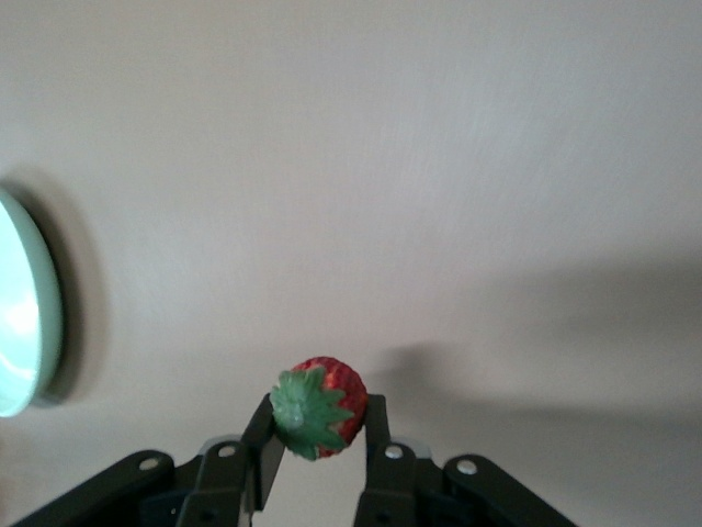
checking depth order, the spot at (72, 171) or the spot at (432, 105) nearer the camera?
The spot at (432, 105).
Depth reading at the spot at (218, 411)?
10.3 in.
For this image, determine the depth of the spot at (144, 166).
10.5 in.
Distance of the spot at (248, 350) from the lens?
9.5 in.
